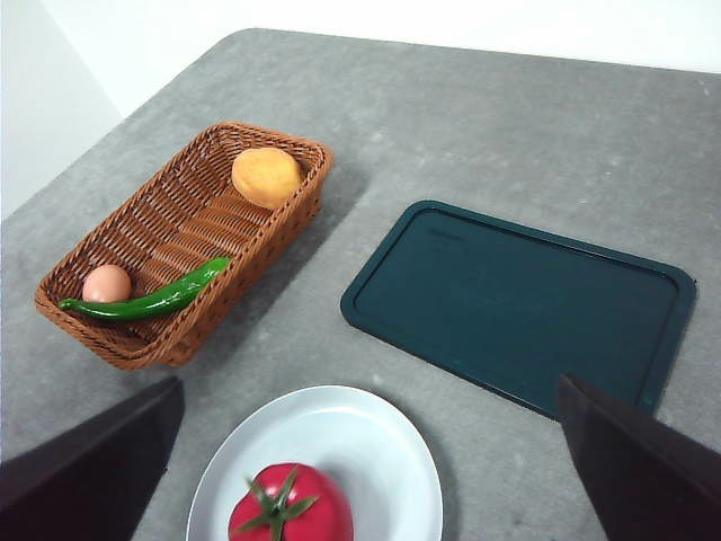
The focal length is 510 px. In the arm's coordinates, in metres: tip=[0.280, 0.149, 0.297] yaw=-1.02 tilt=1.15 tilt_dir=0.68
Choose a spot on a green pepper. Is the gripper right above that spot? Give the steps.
Green pepper: pixel (151, 295)
Spot straight below the gripper: below the image
Gap right in the image ~ -0.275 m
Gap up in the image ~ 0.254 m
Image right, in the arm's axes = (cos(yaw), sin(yaw)) = (cos(-1.02), sin(-1.02)) = (0.523, -0.852)
Image up, in the arm's axes = (-sin(yaw), cos(yaw)) = (0.852, 0.523)
Move = gap right * image right + gap up * image up = -0.275 * (0.523, -0.852) + 0.254 * (0.852, 0.523) = (0.073, 0.367) m
Target = tip + move = (0.280, 0.149) + (0.073, 0.367) = (0.353, 0.516) m
Distance to move = sqrt(0.073**2 + 0.367**2) = 0.374 m
Lined up (within 0.02 m)? 0.374 >= 0.02, so no
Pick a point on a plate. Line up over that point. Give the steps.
Plate: pixel (362, 450)
Spot straight below the gripper: below the image
Gap right in the image ~ -0.076 m
Gap up in the image ~ 0.102 m
Image right, in the arm's axes = (cos(yaw), sin(yaw)) = (cos(-1.02), sin(-1.02)) = (0.523, -0.852)
Image up, in the arm's axes = (-sin(yaw), cos(yaw)) = (0.852, 0.523)
Move = gap right * image right + gap up * image up = -0.076 * (0.523, -0.852) + 0.102 * (0.852, 0.523) = (0.047, 0.118) m
Target = tip + move = (0.280, 0.149) + (0.047, 0.118) = (0.327, 0.267) m
Distance to move = sqrt(0.047**2 + 0.118**2) = 0.127 m
Lined up already (within 0.02 m)? 0.127 >= 0.02, so no
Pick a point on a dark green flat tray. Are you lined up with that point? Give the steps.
Dark green flat tray: pixel (518, 304)
Spot straight below the gripper: below the image
Gap right in the image ~ 0.062 m
Gap up in the image ~ 0.213 m
Image right, in the arm's axes = (cos(yaw), sin(yaw)) = (cos(-1.02), sin(-1.02)) = (0.523, -0.852)
Image up, in the arm's axes = (-sin(yaw), cos(yaw)) = (0.852, 0.523)
Move = gap right * image right + gap up * image up = 0.062 * (0.523, -0.852) + 0.213 * (0.852, 0.523) = (0.214, 0.059) m
Target = tip + move = (0.280, 0.149) + (0.214, 0.059) = (0.494, 0.208) m
Distance to move = sqrt(0.214**2 + 0.059**2) = 0.222 m
Lined up (within 0.02 m)? 0.222 >= 0.02, so no
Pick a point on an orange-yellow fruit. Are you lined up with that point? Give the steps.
Orange-yellow fruit: pixel (267, 176)
Spot straight below the gripper: below the image
Gap right in the image ~ -0.156 m
Gap up in the image ~ 0.361 m
Image right, in the arm's axes = (cos(yaw), sin(yaw)) = (cos(-1.02), sin(-1.02)) = (0.523, -0.852)
Image up, in the arm's axes = (-sin(yaw), cos(yaw)) = (0.852, 0.523)
Move = gap right * image right + gap up * image up = -0.156 * (0.523, -0.852) + 0.361 * (0.852, 0.523) = (0.226, 0.322) m
Target = tip + move = (0.280, 0.149) + (0.226, 0.322) = (0.506, 0.471) m
Distance to move = sqrt(0.226**2 + 0.322**2) = 0.393 m
Lined up (within 0.02 m)? 0.393 >= 0.02, so no
